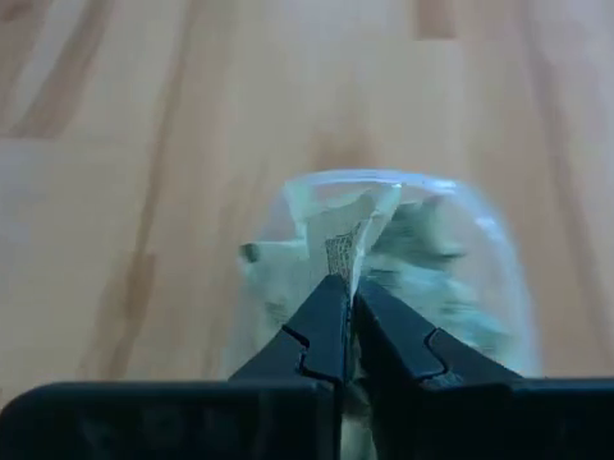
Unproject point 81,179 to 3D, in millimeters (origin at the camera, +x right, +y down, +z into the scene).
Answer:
(-119, -27, 222)

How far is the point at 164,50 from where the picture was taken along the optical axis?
0.256 m

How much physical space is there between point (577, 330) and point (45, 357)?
0.234 meters

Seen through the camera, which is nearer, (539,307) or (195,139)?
(539,307)

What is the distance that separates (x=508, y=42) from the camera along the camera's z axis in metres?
0.245

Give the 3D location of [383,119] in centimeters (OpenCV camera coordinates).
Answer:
(4.2, -6.1, 22.7)

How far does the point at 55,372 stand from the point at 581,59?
0.320m

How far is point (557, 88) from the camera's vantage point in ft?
0.753

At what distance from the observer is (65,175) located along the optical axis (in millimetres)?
223

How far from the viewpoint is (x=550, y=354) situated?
17.4 cm

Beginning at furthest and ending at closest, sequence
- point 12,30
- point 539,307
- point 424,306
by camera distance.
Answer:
point 12,30, point 539,307, point 424,306

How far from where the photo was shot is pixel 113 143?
230 mm

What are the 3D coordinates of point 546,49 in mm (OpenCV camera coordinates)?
(143, -108, 242)

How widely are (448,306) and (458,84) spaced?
15.2cm

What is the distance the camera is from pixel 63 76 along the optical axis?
25.2cm

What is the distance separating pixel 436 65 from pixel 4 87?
258mm

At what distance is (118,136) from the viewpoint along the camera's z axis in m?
0.232

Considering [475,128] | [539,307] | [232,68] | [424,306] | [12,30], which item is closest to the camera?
[424,306]

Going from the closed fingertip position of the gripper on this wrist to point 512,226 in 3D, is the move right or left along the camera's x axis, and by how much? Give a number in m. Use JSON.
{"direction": "right", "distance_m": 0.086}

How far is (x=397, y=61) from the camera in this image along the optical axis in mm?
243

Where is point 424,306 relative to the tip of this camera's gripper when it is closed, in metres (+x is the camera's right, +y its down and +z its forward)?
(0.024, 0.006, 0.024)

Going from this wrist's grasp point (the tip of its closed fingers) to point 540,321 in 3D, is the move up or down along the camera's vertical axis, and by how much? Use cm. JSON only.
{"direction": "down", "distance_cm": 2.2}

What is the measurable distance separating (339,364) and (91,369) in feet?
0.526

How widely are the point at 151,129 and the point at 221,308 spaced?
4.39 inches

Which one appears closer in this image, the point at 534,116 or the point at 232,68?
the point at 534,116

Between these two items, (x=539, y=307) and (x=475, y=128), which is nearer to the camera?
(x=539, y=307)

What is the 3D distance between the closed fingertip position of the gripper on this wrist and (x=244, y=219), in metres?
0.110
